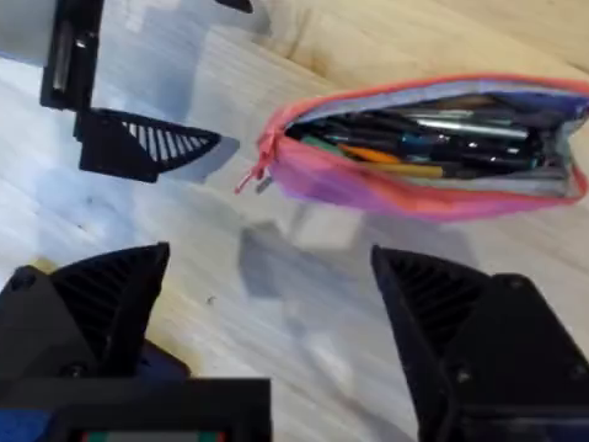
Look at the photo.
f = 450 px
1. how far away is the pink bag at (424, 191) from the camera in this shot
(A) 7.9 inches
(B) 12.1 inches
B
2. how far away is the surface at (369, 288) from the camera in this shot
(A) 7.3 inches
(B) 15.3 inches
B
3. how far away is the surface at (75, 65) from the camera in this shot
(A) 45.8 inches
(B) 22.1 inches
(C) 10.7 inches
C
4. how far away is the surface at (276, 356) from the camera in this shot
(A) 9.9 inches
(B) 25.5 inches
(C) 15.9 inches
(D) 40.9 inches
C
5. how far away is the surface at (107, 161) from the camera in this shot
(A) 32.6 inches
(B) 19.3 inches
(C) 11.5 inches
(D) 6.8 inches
C
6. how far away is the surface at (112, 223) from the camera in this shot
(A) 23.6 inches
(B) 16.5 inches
B
